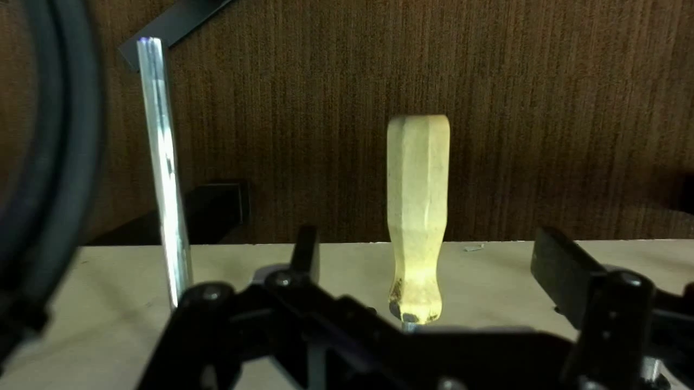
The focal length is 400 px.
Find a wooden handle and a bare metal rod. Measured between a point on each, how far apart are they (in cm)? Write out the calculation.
Wooden handle: pixel (419, 179), depth ~ 21.0 cm
Bare metal rod: pixel (165, 162), depth ~ 22.7 cm
Gap across the image ~ 14.2 cm
Depth gap = 22.7 - 21.0 = 1.7 cm
Total distance = sqrt(gap across the image**2 + depth gap**2) = sqrt(14.2**2 + 1.7**2) = 14.3 cm
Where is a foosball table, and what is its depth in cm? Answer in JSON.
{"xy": [347, 265], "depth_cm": 43.4}
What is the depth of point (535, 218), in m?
1.10
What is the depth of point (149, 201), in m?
1.11
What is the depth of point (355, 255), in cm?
45.7
